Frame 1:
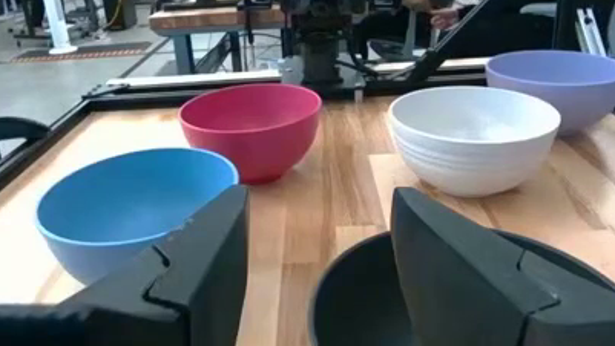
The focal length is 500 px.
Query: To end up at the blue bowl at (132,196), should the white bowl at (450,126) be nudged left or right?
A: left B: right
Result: A
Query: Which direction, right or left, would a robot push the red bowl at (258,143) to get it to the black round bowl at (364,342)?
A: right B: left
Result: A
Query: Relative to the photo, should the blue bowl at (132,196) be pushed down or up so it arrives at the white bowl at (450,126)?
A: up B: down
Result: A
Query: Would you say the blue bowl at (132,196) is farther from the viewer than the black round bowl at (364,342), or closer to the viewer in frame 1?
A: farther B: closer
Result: A
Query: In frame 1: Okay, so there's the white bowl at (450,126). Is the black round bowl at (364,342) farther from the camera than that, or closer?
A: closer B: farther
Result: A
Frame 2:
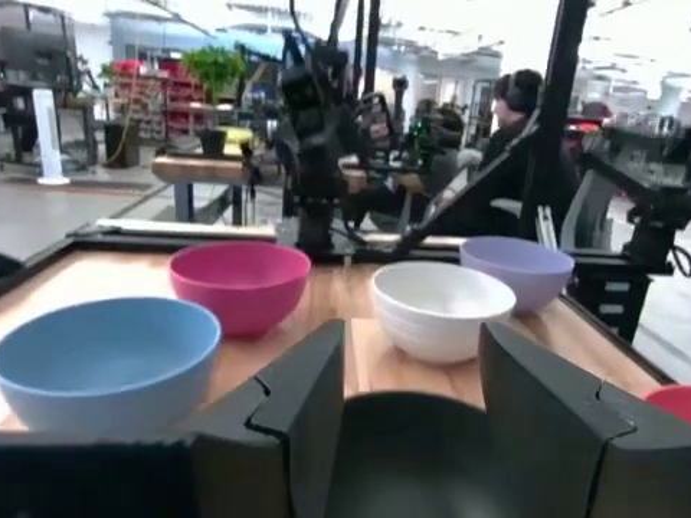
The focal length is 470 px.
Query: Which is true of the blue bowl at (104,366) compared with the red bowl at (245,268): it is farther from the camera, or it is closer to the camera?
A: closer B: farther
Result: A
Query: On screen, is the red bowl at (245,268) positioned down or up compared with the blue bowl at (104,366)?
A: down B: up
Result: B
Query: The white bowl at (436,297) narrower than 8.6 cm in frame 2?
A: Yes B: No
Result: B
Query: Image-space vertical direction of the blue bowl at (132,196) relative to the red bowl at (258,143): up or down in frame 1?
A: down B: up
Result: A
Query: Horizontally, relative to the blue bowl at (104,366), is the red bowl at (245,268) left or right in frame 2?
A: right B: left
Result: A
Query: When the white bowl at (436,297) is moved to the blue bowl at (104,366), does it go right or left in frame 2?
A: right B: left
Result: B
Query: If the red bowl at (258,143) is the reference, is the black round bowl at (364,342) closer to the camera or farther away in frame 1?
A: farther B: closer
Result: B
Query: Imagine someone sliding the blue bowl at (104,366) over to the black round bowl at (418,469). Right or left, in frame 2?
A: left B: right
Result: B
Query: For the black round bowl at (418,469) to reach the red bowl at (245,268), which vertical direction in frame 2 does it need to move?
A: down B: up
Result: B
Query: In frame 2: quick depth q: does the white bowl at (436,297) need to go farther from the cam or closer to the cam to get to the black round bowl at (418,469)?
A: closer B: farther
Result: A
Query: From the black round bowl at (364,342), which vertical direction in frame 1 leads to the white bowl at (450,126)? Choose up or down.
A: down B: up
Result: B
